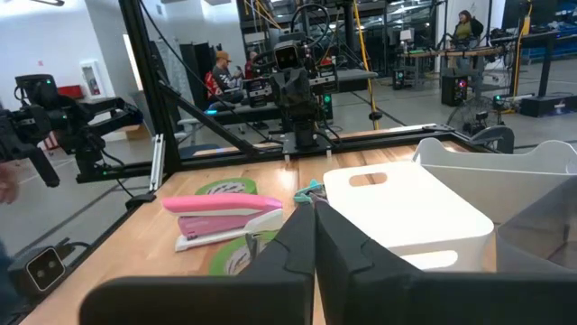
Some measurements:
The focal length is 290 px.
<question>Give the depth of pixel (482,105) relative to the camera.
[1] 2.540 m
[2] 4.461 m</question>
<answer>[1]</answer>
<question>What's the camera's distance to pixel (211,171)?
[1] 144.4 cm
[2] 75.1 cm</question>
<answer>[2]</answer>
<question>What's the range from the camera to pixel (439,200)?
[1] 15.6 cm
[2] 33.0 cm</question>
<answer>[2]</answer>
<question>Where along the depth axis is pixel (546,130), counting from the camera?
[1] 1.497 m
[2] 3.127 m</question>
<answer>[2]</answer>
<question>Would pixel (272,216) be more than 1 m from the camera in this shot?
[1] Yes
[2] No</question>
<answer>[2]</answer>
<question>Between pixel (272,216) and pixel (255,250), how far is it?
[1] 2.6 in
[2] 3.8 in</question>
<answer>[2]</answer>
